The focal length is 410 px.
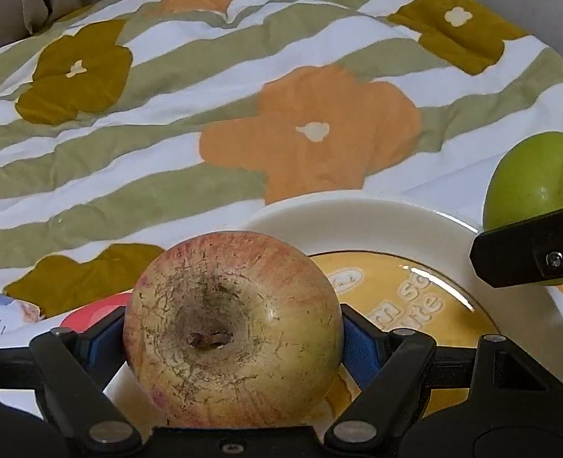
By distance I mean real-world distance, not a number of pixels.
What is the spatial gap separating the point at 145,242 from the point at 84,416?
42.6 cm

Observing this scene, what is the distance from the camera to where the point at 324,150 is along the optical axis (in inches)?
19.70

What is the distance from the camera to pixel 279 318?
0.111 m

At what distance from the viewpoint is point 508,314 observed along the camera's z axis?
0.171 m

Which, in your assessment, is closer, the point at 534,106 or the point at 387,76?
the point at 534,106

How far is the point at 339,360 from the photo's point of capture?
12.2 centimetres

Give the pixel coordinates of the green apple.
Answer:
[544,178]

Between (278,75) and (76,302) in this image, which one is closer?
(76,302)

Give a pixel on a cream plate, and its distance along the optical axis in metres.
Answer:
(361,211), 0.200 metres

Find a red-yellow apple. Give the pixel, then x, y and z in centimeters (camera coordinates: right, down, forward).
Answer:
(233, 328), at (-1.3, 2.8, 11.3)

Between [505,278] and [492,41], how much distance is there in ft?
2.002

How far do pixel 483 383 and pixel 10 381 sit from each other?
0.356 ft

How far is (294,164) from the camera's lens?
49.5 centimetres

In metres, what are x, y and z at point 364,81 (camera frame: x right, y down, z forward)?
(0.119, -0.203, 0.546)

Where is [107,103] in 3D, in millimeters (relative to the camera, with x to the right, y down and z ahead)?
(-282, -207, 614)

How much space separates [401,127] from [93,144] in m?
0.443

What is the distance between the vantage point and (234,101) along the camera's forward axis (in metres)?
0.573

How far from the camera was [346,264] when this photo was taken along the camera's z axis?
8.16 inches

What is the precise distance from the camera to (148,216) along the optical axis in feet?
1.591

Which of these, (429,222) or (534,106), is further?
(534,106)
